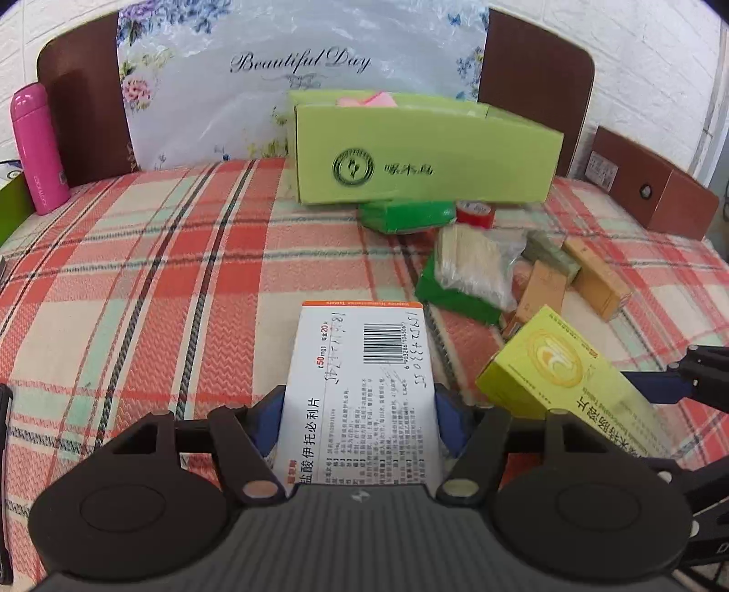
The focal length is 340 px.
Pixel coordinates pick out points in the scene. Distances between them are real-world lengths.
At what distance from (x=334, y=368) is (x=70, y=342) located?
20.0cm

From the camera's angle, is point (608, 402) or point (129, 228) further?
point (129, 228)

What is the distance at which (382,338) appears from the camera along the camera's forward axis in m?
0.158

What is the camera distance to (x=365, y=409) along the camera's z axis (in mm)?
131

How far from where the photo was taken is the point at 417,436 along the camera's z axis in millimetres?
123

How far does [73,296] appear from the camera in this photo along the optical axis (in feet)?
0.673

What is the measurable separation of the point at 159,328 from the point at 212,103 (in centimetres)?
31.8

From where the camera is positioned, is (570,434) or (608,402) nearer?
(570,434)

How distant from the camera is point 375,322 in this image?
16.5 centimetres

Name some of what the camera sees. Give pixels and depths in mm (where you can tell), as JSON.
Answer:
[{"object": "large light-green open box", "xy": [424, 155], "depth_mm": 273}, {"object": "pink bottle", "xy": [39, 150]}]

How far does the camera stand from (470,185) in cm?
30.4

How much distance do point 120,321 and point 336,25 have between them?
39.0 centimetres

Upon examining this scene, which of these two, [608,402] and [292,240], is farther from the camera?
[292,240]

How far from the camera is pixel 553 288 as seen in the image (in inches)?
8.77

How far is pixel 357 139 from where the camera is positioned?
0.827 ft

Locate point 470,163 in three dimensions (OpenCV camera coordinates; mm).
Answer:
(104, -137, 287)

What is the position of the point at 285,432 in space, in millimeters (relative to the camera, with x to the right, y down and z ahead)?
(-28, 47, 121)

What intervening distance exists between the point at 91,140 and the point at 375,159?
1.388 ft
